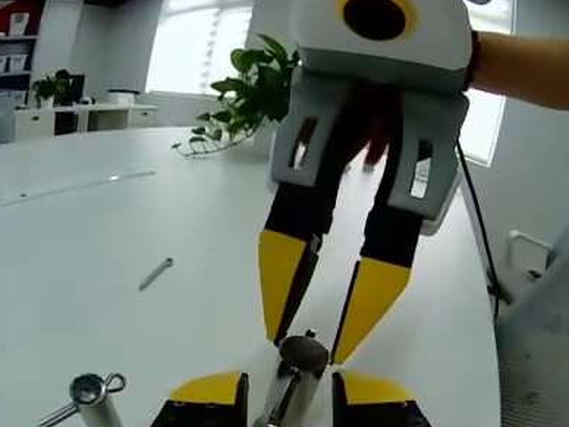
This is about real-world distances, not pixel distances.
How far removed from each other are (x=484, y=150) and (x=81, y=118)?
4456mm

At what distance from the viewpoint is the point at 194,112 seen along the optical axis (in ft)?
10.821

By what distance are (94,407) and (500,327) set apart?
34.5cm

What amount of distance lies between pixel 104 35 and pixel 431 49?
5977mm

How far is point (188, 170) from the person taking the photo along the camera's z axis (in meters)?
0.596

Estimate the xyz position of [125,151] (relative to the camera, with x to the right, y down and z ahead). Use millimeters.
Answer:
(-386, -156, 677)

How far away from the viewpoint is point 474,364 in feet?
0.651

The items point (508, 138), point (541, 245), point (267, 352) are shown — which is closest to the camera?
point (267, 352)

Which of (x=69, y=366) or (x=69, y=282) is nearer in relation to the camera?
(x=69, y=366)

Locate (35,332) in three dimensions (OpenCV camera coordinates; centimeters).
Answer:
(-16.7, 7.5, 14.7)

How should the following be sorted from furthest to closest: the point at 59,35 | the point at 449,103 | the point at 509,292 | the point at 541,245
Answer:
1. the point at 59,35
2. the point at 541,245
3. the point at 509,292
4. the point at 449,103

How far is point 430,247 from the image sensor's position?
0.446 meters

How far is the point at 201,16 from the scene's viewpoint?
310.4 cm

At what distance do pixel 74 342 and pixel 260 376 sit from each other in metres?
0.123

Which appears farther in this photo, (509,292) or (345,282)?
(509,292)

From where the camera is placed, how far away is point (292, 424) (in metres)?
0.113

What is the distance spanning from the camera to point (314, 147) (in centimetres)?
13.3

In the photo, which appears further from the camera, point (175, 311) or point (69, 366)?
point (175, 311)

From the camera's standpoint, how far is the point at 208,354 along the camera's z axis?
0.177 metres

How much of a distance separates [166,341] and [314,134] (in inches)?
6.06

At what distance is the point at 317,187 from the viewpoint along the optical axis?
13.2cm

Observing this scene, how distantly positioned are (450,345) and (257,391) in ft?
0.563

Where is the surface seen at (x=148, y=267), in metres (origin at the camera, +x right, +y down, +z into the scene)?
(-0.120, 0.047, 0.254)
